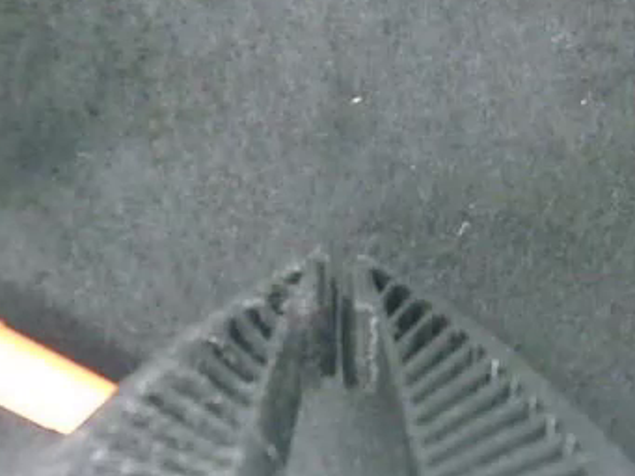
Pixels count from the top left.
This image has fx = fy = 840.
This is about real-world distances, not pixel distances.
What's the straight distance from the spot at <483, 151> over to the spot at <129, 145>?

5.8 cm.

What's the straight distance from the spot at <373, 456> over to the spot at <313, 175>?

4.7 cm.

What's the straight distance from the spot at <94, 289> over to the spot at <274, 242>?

2.9 cm.

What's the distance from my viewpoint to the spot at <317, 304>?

11.8 cm.

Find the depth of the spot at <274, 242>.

13.9 cm.

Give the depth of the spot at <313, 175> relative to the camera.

13.8 cm.

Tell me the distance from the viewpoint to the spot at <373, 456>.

14.0 cm.

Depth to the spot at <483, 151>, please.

13.8 cm.

